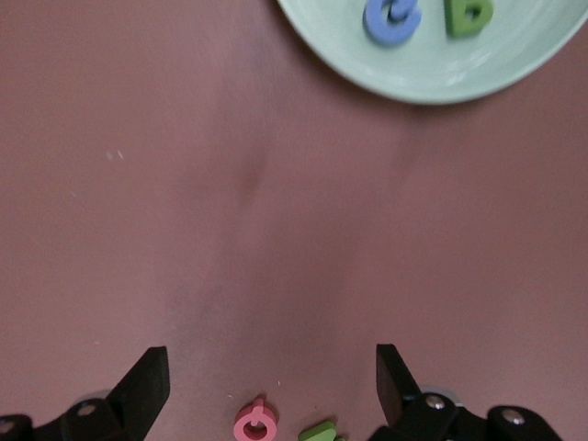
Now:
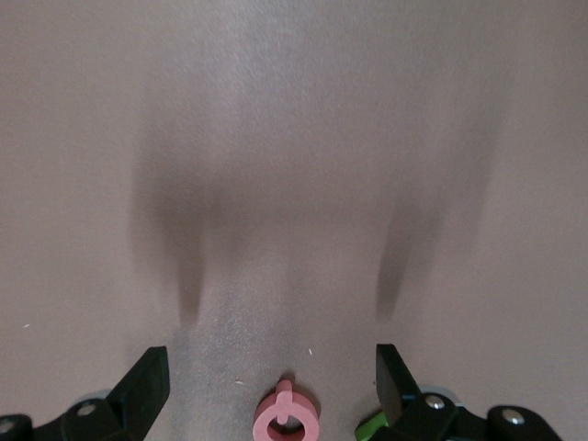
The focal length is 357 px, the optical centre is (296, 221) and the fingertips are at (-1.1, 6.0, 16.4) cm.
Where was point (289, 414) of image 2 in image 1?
[259, 420]
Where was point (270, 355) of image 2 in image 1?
[252, 382]
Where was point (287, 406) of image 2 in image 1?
[258, 415]
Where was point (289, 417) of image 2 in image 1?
[259, 422]
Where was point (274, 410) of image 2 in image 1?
[249, 416]
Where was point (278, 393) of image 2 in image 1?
[254, 407]
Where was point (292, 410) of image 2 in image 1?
[261, 418]
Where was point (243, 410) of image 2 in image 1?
[229, 413]
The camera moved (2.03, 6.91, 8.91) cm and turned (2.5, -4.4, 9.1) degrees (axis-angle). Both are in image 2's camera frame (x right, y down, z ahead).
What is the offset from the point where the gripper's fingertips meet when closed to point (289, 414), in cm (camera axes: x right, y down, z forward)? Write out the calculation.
Same point in image 1: (259, 420)
Lens distortion: small
With the camera's turn undone = (259, 420) rotated by (-2.5, 4.4, -9.1) degrees = (320, 442)
Shift in x = 320 - 289 = 31 px
Pixels from centre = 320 - 296 = 24 px
Depth = (focal length * move right - pixels from centre * move ahead) / shift = (357 * 2.03 - 24 * 8.91) / 31 = (724.71 - 213.84) / 31 = 510.87 / 31 = 16.5 cm
Right of the camera = (x - centre x) * depth / focal length = (289 - 296) * 16.5 / 357 = -0.3 cm
Down from the camera = (y - centre y) * depth / focal length = (414 - 221) * 16.5 / 357 = 8.9 cm
From the fingertips = (right, down, depth) - fingertips = (-0.3, 8.9, 16.5) - (-1.1, 6.0, 16.4) = (0.8, 2.9, 0.1) cm
Between the fingers? no
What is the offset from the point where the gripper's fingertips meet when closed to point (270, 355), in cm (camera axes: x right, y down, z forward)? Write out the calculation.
Same point in image 1: (252, 382)
Lens distortion: small
With the camera's turn undone = (252, 382) rotated by (-2.5, 4.4, -9.1) degrees = (307, 403)
Shift in y = 403 - 355 = 48 px
Pixels from centre = 403 - 221 = 182 px
Depth = (focal length * move down - pixels from centre * move ahead) / shift = (357 * 6.91 - 182 * 8.91) / 48 = (2466.87 - 1621.62) / 48 = 845.25 / 48 = 17.6 cm
Right of the camera = (x - centre x) * depth / focal length = (270 - 296) * 17.6 / 357 = -1.3 cm
Down from the camera = (y - centre y) * depth / focal length = (355 - 221) * 17.6 / 357 = 6.6 cm
From the fingertips = (right, down, depth) - fingertips = (-1.3, 6.6, 17.6) - (-1.1, 6.0, 16.4) = (-0.2, 0.6, 1.2) cm
Between the fingers? maybe
